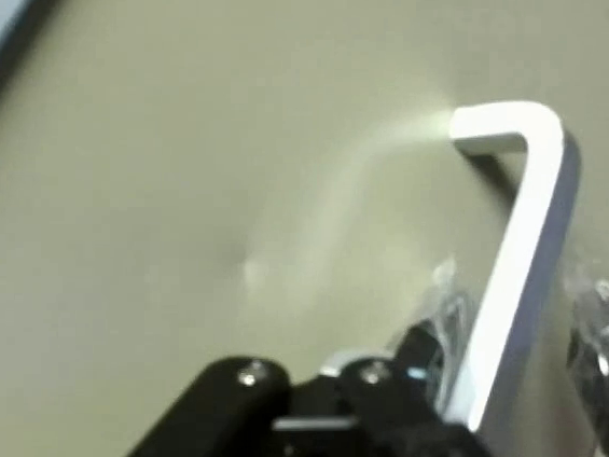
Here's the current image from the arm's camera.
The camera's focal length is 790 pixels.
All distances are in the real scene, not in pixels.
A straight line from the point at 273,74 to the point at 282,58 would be 0.004 m long.
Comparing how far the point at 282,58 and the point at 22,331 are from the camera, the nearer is the point at 22,331.
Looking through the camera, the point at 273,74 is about 0.153 m away.
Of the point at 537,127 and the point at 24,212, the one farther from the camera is the point at 537,127.
